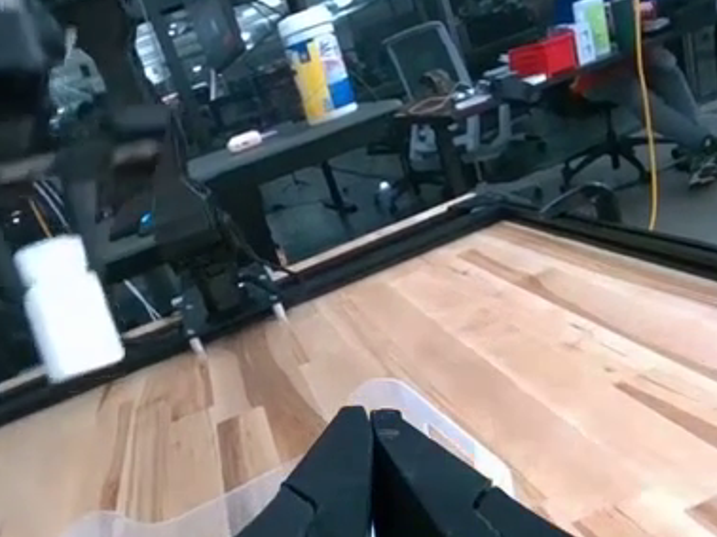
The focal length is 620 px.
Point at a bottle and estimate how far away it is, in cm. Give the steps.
Location: (76, 340)
Opposite edges: (43, 242), (88, 371)
Size in pixels = √((88 - 43)² + (371 - 242)²) = 137 px
True size ≈ 7.1 cm
Depth = focal length × true size / size in pixels = 620 × 7.1 / 137 = 32.1 cm
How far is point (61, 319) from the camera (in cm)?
31.3
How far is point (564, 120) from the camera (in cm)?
337.3
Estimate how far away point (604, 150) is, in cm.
333.5
